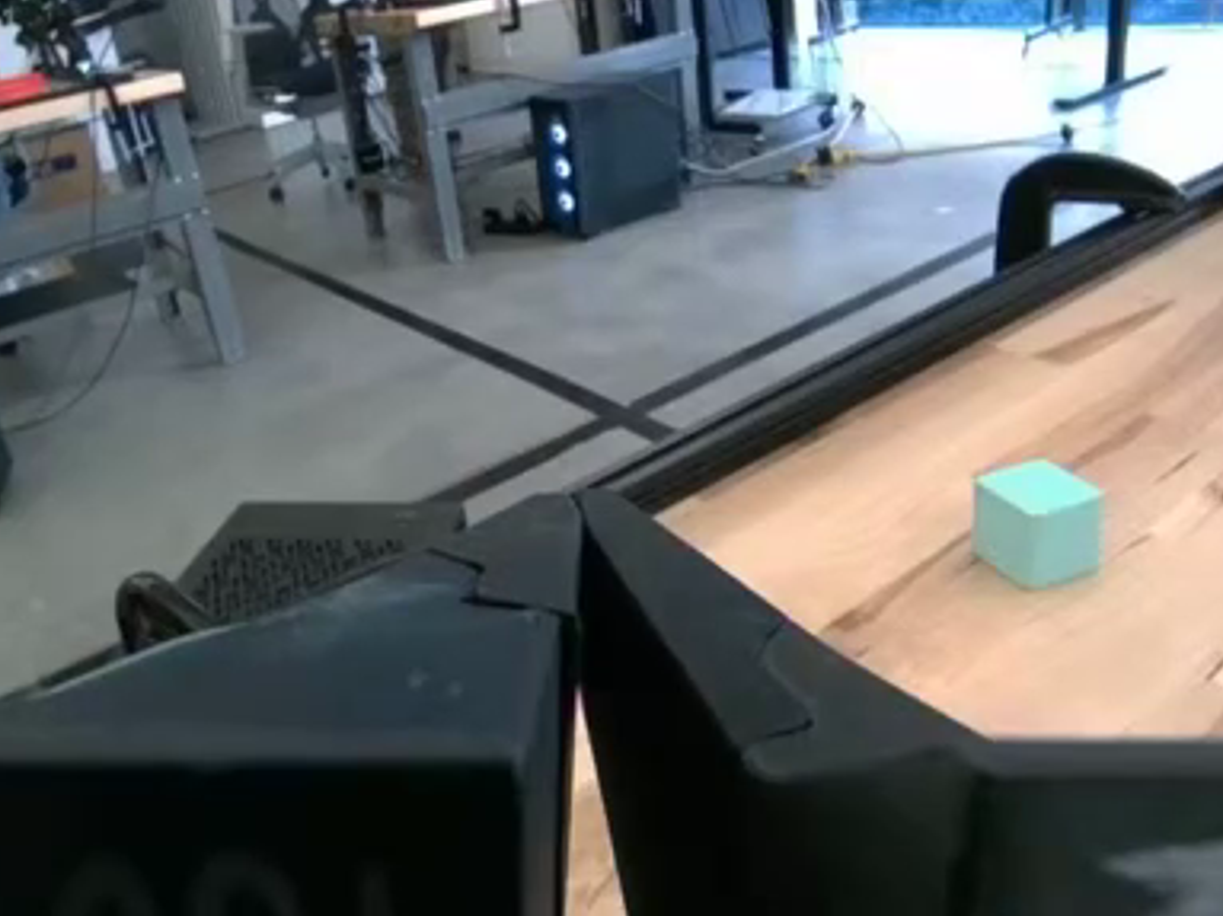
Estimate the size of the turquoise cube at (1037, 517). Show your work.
True size ≈ 4.5 cm
Edge pixels: (1037, 461), (1037, 588)
Apparent size = 588 - 461 = 127 px
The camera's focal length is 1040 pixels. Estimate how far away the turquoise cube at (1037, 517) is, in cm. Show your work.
Distance from the camera = focal length × true size / apparent size = 1040 × 4.5 / 127 = 36.9 cm
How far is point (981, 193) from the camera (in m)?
3.191
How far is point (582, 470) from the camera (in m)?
2.065
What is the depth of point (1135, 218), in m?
0.616
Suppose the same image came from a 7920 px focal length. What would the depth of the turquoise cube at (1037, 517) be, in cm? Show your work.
Distance from the camera = focal length × true size / apparent size = 7920 × 4.5 / 127 = 280.6 cm
